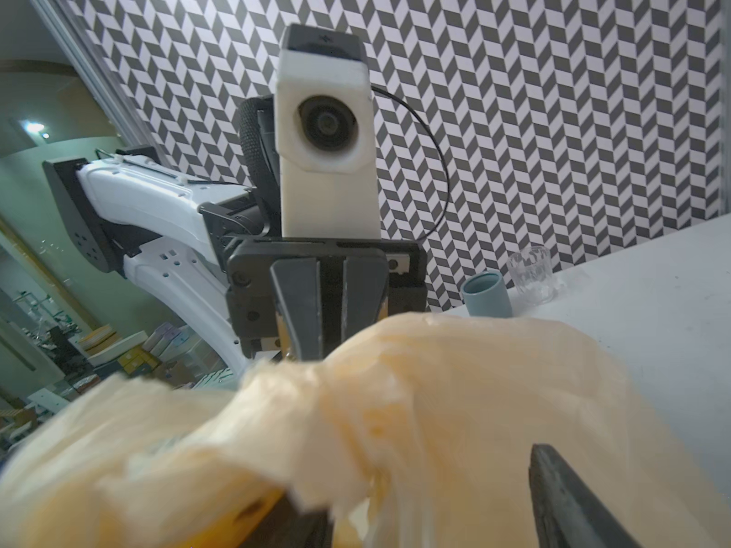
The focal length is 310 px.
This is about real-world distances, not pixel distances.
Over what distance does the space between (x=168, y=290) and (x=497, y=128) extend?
1.827 ft

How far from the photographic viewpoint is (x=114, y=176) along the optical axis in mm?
342

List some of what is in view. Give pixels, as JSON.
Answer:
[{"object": "blue-grey cup", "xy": [488, 294]}, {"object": "clear glass", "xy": [532, 281]}, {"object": "knot", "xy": [333, 418]}]

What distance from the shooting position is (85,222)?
0.37 meters

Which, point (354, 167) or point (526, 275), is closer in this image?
point (354, 167)

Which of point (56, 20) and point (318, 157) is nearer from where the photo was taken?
point (318, 157)

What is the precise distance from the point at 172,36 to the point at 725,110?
3.105ft

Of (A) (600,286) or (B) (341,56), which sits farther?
(A) (600,286)

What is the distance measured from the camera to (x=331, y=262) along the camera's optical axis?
0.14 metres

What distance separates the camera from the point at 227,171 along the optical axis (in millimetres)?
685

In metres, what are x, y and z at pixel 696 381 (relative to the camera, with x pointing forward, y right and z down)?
(0.279, 0.353, 0.107)

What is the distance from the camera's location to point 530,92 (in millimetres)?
504

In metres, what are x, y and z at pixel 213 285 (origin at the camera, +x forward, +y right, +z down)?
(0.401, -0.180, 0.014)

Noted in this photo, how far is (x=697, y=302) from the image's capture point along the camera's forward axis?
0.36m

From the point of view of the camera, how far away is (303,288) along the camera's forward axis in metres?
0.13

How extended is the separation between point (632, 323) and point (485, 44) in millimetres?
464

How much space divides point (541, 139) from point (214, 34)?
59.9 cm

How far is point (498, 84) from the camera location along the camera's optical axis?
0.51 meters
